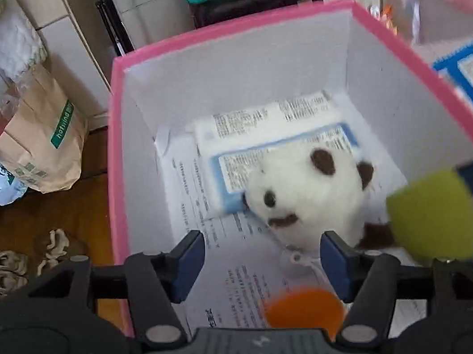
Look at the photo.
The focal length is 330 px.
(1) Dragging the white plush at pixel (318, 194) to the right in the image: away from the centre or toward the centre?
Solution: away from the centre
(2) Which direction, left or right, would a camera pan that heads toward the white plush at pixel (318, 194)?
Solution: right
